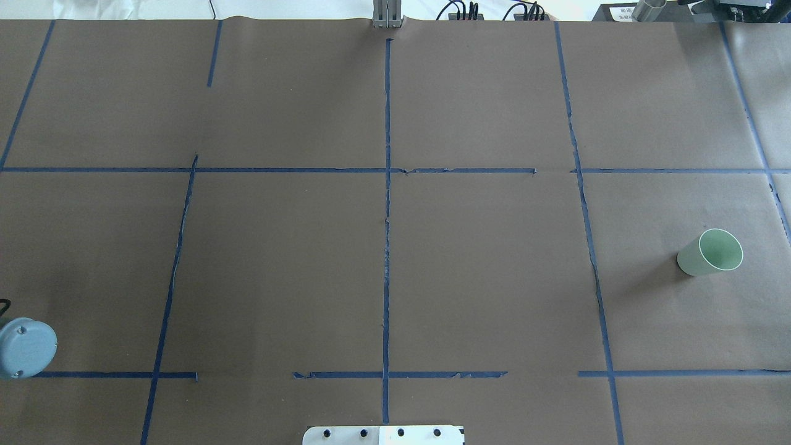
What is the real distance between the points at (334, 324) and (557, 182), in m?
0.529
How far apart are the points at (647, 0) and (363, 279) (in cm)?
98.8
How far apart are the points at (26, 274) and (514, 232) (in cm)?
92.9
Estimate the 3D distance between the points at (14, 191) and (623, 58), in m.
1.338
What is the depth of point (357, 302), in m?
0.800
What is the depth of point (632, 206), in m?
0.871
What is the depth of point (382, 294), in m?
0.804
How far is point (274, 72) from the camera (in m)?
0.981
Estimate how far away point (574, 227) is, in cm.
85.6
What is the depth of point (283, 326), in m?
0.788
